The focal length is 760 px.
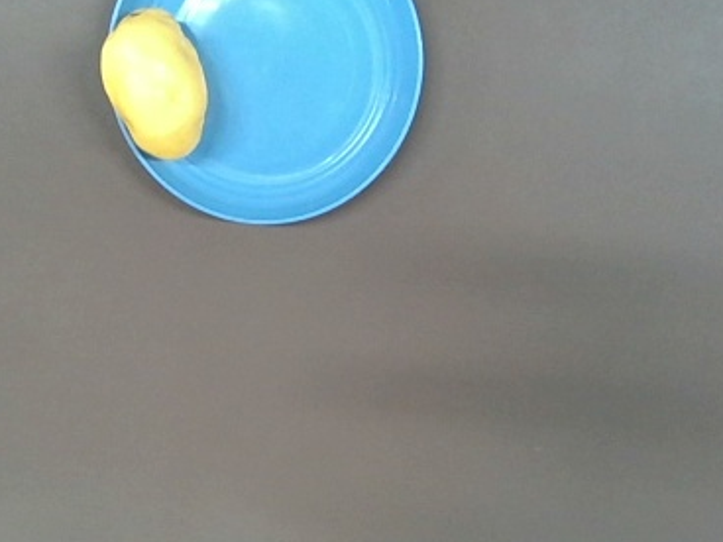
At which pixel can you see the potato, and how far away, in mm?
(156, 85), 435 mm

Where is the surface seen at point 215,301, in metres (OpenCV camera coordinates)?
(-0.106, 0.022, 0.542)

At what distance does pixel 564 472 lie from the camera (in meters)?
0.61

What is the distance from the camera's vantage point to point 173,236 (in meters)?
0.53

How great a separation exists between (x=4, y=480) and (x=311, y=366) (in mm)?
260

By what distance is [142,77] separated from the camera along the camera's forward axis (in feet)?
1.42

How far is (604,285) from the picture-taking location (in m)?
0.57

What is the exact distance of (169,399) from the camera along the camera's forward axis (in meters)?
0.56

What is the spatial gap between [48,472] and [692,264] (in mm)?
504

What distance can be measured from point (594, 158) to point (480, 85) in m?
0.09

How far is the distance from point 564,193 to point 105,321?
33.8 cm

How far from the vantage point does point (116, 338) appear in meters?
0.54

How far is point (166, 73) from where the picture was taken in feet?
1.43

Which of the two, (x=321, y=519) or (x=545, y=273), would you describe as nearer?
(x=545, y=273)

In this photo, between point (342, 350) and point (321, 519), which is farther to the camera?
point (321, 519)

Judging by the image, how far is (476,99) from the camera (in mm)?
523

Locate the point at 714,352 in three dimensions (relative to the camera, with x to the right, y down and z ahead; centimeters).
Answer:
(25.6, 6.1, 59.2)

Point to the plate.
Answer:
[299,77]

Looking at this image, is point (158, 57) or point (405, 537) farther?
point (405, 537)
